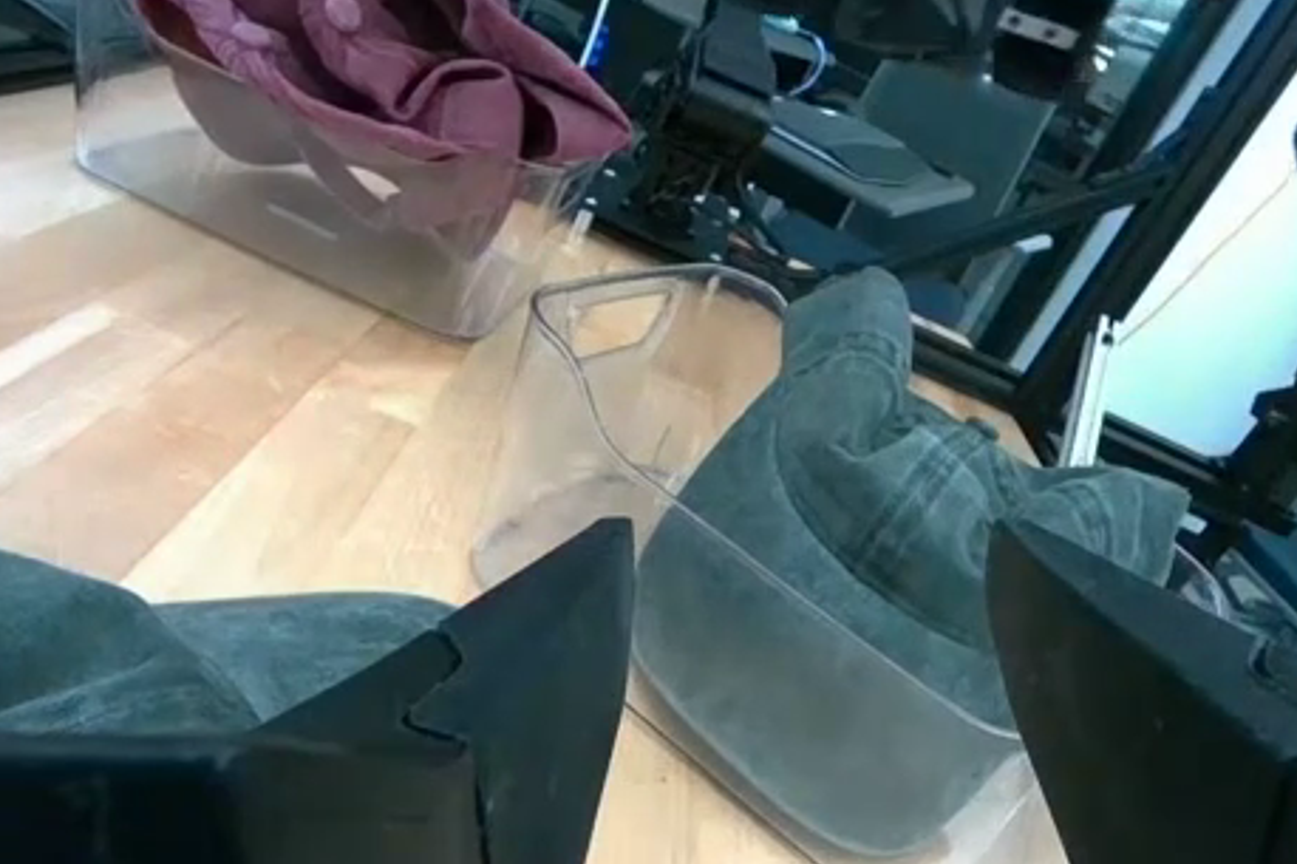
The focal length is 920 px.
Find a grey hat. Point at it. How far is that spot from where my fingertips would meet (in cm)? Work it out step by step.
Where the fingertips would meet: pixel (793, 557), depth ≈ 11.0 cm
Grey hat: pixel (859, 485), depth ≈ 33.2 cm
Ahead = object depth - fingertip depth = 33.2 - 11.0 = 22.2 cm
Right of the fingertips ≈ 4.4 cm
Down from the fingertips ≈ 1.3 cm
Distance = √(ahead² + right² + down²) = √(22.2² + 4.4² + 1.3²) = 22.7 cm
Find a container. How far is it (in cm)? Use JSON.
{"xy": [431, 236], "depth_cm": 47.6}
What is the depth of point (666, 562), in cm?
32.2
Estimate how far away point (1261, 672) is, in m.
0.067
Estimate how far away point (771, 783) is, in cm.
31.3
